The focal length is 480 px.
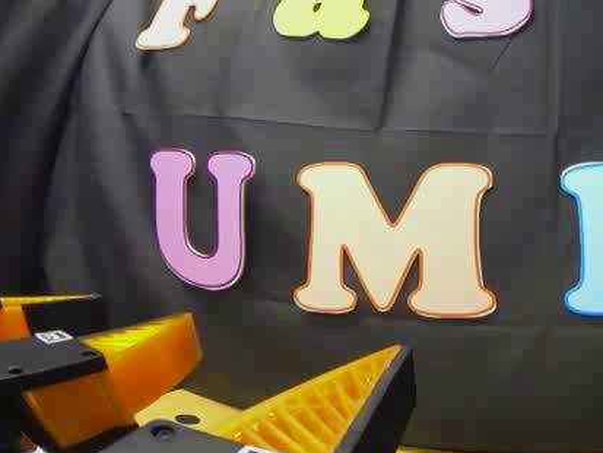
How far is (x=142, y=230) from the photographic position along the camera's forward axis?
3.428 feet

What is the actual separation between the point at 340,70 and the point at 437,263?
457 mm

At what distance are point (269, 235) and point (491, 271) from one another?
0.418 metres

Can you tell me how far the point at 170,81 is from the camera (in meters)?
1.051

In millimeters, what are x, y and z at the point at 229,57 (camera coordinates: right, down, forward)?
(-187, -398, 992)

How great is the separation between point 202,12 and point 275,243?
65.4 cm

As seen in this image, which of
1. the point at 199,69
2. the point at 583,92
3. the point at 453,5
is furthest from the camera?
the point at 199,69

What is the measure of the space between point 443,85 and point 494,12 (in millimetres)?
209

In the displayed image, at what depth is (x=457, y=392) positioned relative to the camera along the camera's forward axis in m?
0.771

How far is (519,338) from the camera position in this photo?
2.392ft

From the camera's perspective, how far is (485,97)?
774 millimetres

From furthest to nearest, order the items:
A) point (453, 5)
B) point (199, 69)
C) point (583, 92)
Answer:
point (199, 69)
point (453, 5)
point (583, 92)

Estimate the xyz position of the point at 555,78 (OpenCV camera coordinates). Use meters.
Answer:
(0.454, -0.309, 0.722)

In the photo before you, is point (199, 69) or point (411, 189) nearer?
point (411, 189)

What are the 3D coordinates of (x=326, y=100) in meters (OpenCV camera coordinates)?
(0.041, -0.272, 0.887)

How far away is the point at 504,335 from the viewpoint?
0.740 meters

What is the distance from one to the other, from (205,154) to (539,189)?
0.678 m

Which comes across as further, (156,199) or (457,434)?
(156,199)

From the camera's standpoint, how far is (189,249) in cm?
97.8

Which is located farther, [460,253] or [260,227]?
[260,227]

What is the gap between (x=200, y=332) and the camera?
974 mm

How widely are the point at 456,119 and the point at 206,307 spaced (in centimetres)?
66.3

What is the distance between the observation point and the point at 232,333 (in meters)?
0.942
